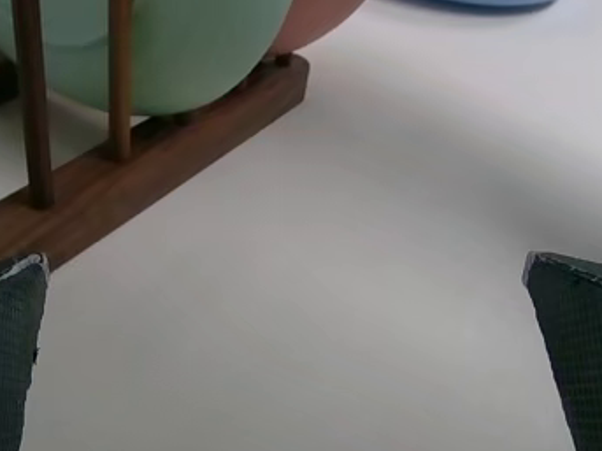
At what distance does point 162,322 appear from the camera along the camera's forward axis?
21.8 cm

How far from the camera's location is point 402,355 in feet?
0.739

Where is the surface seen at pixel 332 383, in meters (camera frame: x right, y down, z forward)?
(0.009, 0.047, 0.211)

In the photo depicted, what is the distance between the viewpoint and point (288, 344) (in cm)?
22.0

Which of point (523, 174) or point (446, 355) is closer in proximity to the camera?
point (446, 355)

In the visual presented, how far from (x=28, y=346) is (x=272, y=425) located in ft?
0.383

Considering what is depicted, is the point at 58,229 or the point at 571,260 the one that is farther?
the point at 58,229

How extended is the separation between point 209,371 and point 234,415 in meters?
0.017

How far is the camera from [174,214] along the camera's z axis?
0.854 ft

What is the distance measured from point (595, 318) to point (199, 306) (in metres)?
0.155

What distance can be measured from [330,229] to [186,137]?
0.218 feet

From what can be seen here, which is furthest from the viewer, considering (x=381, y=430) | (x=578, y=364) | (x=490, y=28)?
(x=490, y=28)

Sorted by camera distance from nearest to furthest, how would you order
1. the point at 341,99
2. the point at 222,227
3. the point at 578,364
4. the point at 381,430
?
1. the point at 578,364
2. the point at 381,430
3. the point at 222,227
4. the point at 341,99

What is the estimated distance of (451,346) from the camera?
232mm

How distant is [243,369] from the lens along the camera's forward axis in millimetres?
209

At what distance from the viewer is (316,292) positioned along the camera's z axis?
0.241m

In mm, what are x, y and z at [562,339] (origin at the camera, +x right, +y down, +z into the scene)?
(35, 15, 98)

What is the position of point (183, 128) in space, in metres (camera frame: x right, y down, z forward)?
(-0.047, -0.038, 0.273)

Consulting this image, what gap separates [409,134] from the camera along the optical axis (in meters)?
0.332

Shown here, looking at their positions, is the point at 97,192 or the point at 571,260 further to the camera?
the point at 97,192

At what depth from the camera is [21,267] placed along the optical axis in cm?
8.7

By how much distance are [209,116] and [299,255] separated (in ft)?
0.239

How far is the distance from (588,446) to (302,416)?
117 millimetres
